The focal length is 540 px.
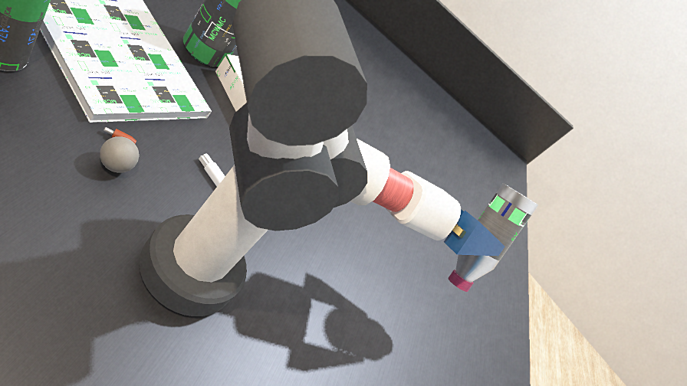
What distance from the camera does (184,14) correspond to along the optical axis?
0.872 meters

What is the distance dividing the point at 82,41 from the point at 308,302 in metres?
0.429

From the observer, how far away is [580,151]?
8.889 ft

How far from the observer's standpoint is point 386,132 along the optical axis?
1057 mm

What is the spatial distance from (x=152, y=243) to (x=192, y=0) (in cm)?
54.4

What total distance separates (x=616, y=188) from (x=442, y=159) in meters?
1.914

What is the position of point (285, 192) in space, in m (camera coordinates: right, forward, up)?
(-0.047, 0.430, 0.000)

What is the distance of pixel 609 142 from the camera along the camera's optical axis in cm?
263.3

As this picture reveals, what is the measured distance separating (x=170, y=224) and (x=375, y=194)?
0.215m

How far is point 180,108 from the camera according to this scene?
2.310 feet

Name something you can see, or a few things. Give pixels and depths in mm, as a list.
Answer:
- ball (119, 155): 570 mm
- bottle (503, 227): 652 mm
- plug (212, 169): 676 mm

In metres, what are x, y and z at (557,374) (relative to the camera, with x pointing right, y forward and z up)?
(1.025, 2.561, -0.867)

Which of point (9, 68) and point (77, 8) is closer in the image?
point (9, 68)

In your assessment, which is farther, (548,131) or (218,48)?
(548,131)

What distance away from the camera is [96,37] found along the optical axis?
687mm

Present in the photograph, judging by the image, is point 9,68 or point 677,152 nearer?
point 9,68

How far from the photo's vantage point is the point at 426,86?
4.416 ft

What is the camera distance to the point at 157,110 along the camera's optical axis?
67.5cm
